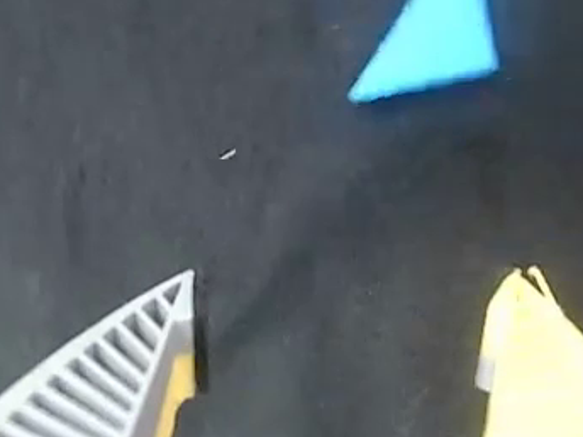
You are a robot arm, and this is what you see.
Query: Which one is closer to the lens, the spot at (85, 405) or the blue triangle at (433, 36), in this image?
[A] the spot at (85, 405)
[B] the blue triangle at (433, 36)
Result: A
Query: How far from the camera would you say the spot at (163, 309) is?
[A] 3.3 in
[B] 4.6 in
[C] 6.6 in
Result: B
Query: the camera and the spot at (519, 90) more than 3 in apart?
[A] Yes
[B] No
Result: A
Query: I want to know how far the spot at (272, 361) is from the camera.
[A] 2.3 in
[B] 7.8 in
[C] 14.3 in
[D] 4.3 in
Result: B
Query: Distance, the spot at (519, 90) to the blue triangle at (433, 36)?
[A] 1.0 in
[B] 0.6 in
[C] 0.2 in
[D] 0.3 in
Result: A
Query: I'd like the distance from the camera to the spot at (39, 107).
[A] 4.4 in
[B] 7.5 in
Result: B
